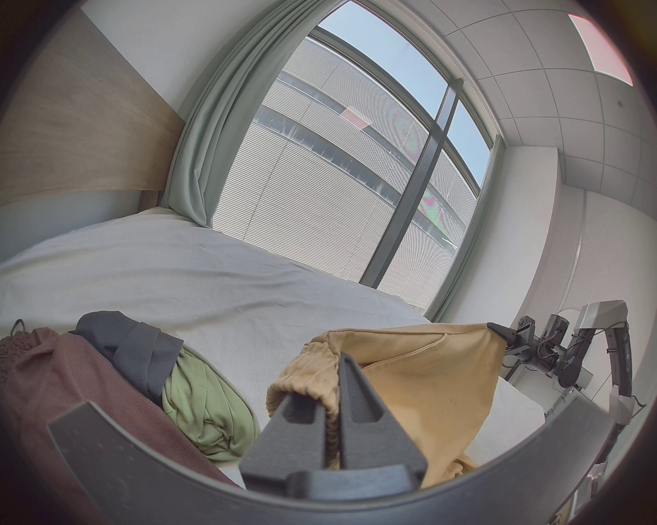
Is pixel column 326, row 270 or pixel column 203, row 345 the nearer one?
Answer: Pixel column 203, row 345.
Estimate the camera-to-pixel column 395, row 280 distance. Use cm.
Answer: 160.3 centimeters.
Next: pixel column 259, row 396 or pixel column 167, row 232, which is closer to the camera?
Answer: Pixel column 259, row 396.
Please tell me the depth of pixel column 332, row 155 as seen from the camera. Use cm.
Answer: 111.3 centimeters.
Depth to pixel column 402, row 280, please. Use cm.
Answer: 163.5 centimeters.
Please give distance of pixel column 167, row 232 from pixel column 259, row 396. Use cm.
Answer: 65.2 centimeters.
